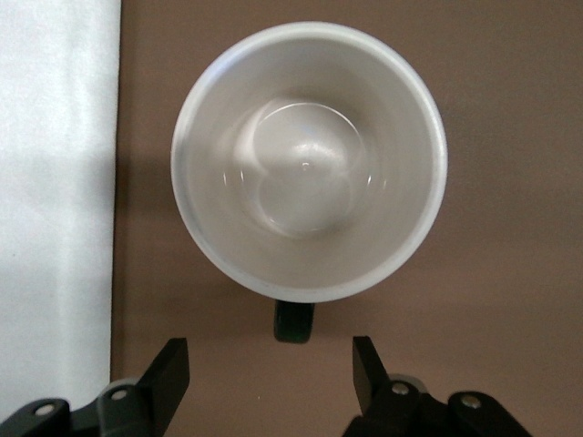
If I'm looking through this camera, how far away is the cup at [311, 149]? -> 20.1 cm
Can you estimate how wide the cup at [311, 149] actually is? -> 9.5 cm
